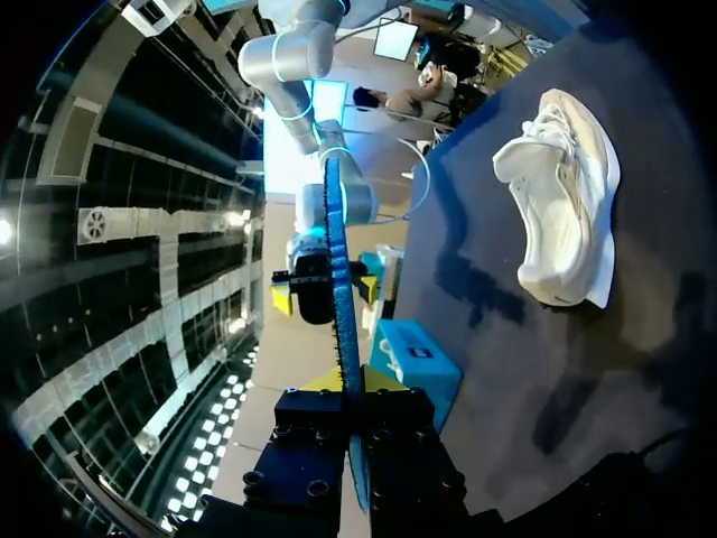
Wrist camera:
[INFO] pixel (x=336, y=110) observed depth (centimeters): 150.6
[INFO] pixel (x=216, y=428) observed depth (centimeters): 412.8
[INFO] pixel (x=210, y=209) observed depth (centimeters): 496.9
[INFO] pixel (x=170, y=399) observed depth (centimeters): 371.8
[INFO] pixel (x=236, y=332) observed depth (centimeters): 687.1
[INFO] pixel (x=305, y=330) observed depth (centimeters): 280.9
